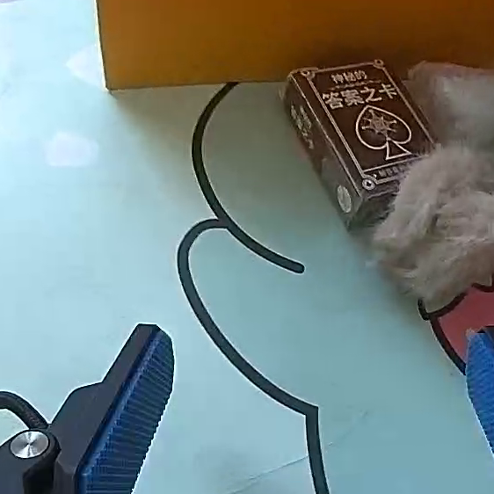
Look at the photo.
Operator: Should someone behind the camera, looking the same way, grab the brown card pack with their right or left hand if they want to reach across their body?
A. right B. left
Robot: B
Operator: If this photo were flipped left-to-right, on which side would the brown card pack appear, left or right?
A. right B. left
Robot: B
